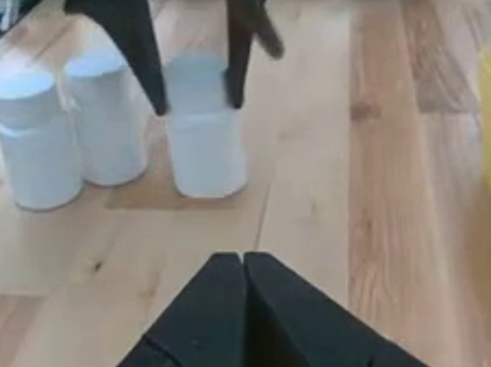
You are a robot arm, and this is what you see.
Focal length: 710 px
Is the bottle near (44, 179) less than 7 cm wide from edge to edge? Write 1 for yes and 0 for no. 1
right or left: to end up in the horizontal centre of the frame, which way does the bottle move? right
